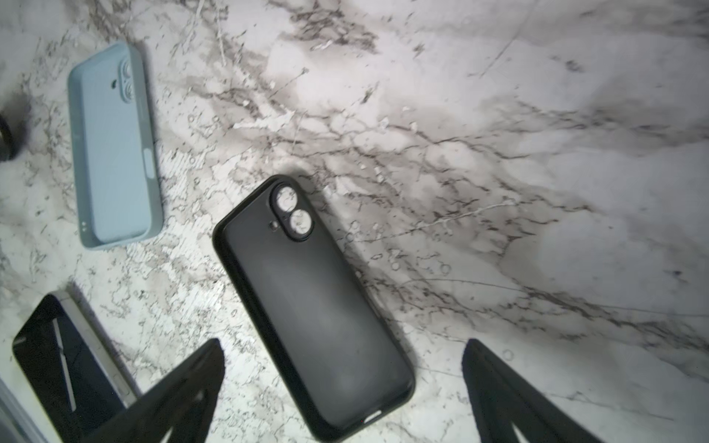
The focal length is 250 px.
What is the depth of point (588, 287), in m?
0.13
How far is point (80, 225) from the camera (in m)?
0.20
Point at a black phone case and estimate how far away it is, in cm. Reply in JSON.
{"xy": [307, 292], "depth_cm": 16.5}
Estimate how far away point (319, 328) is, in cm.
16.2
